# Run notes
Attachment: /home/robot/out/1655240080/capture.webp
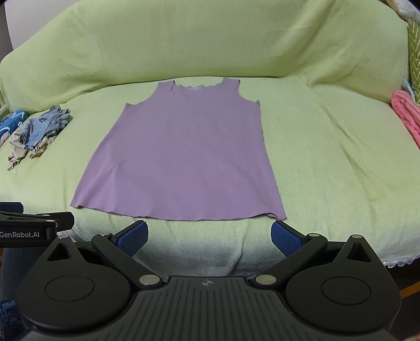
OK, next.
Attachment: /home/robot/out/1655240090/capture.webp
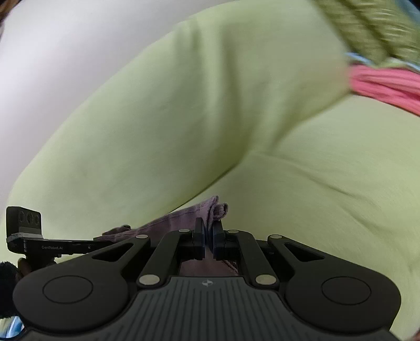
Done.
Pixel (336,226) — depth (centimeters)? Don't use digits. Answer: twenty-five centimetres
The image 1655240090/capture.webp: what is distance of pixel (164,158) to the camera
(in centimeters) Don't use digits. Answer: fifty-two centimetres
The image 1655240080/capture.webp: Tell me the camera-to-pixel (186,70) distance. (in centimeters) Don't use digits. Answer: sixty-two centimetres
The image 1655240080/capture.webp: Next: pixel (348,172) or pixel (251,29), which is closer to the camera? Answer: pixel (348,172)
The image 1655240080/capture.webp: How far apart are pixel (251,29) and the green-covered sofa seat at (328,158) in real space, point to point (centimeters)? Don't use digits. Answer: forty-six centimetres
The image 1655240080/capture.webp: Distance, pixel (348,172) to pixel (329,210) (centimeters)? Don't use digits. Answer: eleven centimetres
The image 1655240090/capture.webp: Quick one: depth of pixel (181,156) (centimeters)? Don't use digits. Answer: fifty-two centimetres
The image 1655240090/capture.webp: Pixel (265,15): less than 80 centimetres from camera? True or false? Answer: true
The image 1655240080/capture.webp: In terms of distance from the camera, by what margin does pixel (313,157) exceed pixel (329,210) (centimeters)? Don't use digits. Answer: seven centimetres
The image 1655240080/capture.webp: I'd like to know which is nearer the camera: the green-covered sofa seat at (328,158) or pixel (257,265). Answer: pixel (257,265)
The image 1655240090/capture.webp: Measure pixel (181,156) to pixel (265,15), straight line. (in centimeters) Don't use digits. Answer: forty-eight centimetres
